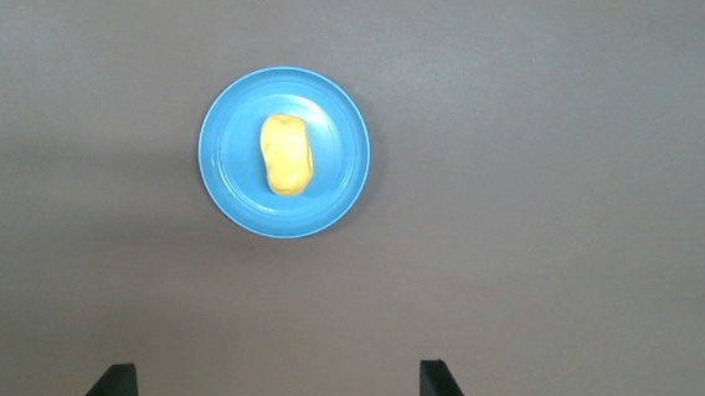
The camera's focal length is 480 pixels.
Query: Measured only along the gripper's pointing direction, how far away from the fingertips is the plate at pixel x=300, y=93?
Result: ~40.1cm.
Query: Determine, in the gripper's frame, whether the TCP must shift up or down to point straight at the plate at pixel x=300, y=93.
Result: Up.
